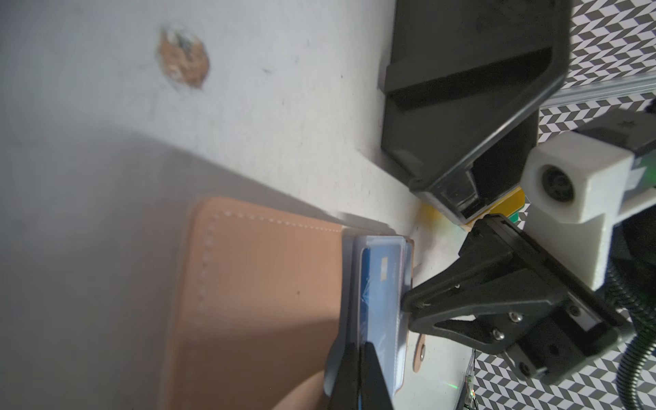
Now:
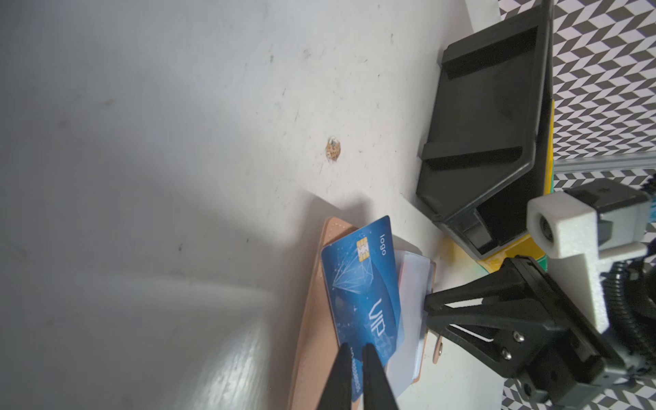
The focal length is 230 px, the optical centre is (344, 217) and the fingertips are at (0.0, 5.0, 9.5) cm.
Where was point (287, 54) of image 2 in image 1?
out of view
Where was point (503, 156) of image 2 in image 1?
[515, 72]
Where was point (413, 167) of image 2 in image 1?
[373, 106]
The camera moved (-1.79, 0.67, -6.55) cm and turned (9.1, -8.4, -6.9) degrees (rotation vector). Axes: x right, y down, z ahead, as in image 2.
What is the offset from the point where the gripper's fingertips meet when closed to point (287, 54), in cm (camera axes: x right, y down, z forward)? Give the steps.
Match in image 1: out of view, so can't triangulate
Depth ≈ 10.2 cm
Right of the camera ≈ -2.6 cm
Down from the camera ≈ -6.8 cm
From the fingertips = (right, down, depth) − fingertips = (-2.6, -6.8, 10.2) − (0.0, 5.0, 9.5) = (-2.6, -11.8, 0.7) cm
Is that point where the fingertips would close? no
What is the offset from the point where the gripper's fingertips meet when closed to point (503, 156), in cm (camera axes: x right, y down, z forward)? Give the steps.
Match in image 1: (515, 72)
Lens distortion: small
With the camera's turn undone = (515, 72) rotated by (-9.1, 8.4, 6.9) degrees = (572, 127)
Shift in x = 572 − 503 = 69 px
Pixels from centre = 572 − 344 = 228 px
Depth = (focal length × move right − pixels from centre × move ahead) ÷ shift = (230 × (-1.79) − 228 × (-6.55)) ÷ 69 = (-411.7 − (-1493.4)) ÷ 69 = 1081.7 ÷ 69 = 15.7 cm
Right of the camera ≈ 10.8 cm
Down from the camera ≈ -3.9 cm
From the fingertips = (right, down, depth) − fingertips = (10.8, -3.9, 15.7) − (0.0, 5.0, 9.5) = (10.8, -8.9, 6.2) cm
Is that point where the fingertips would close? no
